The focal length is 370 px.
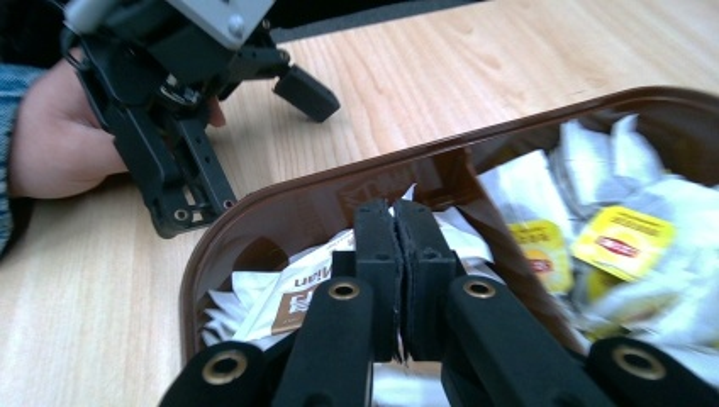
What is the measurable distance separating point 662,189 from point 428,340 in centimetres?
15.1

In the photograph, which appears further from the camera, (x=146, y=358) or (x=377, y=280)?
(x=146, y=358)

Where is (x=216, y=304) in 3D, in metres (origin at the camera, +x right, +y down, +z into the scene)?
(-0.056, 0.040, 0.144)

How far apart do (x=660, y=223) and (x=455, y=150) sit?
87mm

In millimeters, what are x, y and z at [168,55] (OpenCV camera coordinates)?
(-78, -61, 150)

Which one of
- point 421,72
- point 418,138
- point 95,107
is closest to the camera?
point 95,107

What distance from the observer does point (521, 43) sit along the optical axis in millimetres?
298

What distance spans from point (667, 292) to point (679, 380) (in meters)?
0.11

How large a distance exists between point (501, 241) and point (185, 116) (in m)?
0.15

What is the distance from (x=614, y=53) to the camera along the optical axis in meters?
0.29

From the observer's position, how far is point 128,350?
0.600 ft

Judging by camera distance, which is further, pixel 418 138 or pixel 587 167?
pixel 418 138

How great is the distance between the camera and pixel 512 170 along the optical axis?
174mm

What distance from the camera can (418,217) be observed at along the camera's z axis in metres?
0.10

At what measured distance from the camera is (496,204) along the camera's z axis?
17.3 cm

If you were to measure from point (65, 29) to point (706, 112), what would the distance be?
28.2 cm

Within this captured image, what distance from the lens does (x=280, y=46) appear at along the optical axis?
0.31 meters

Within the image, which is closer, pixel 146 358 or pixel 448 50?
pixel 146 358

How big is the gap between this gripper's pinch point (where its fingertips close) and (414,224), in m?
0.02

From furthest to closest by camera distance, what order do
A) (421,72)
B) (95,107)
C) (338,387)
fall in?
(421,72)
(95,107)
(338,387)

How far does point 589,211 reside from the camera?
0.16 metres

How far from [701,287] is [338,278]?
0.463 ft

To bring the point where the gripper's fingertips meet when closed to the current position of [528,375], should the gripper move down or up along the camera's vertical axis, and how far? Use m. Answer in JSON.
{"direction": "down", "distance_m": 0.017}

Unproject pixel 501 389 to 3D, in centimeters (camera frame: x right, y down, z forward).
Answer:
(2.0, 2.6, 5.2)

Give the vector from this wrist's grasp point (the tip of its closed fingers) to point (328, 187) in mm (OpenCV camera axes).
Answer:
(-22, -13, 46)

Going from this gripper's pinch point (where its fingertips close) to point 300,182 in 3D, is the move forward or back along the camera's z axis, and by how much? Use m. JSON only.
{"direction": "forward", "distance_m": 0.042}

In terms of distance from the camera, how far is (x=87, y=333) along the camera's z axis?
18.9 cm
